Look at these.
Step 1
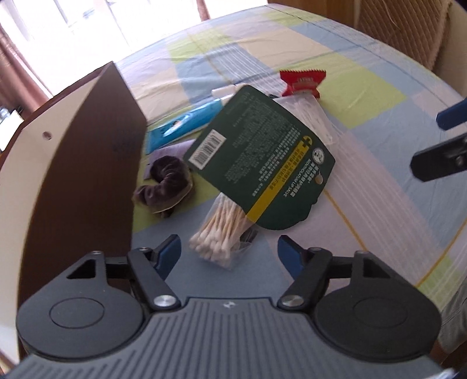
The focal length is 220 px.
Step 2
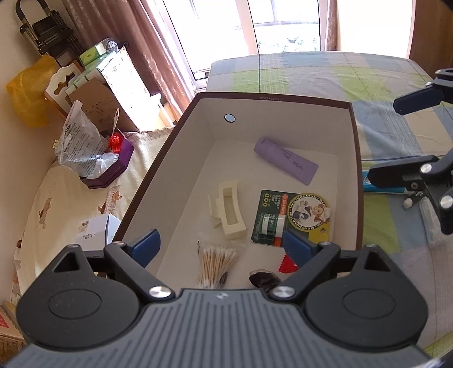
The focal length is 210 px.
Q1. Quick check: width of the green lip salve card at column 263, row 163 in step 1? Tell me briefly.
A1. About 4.3 in.

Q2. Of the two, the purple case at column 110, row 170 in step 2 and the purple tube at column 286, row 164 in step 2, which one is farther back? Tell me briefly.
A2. The purple case, by depth.

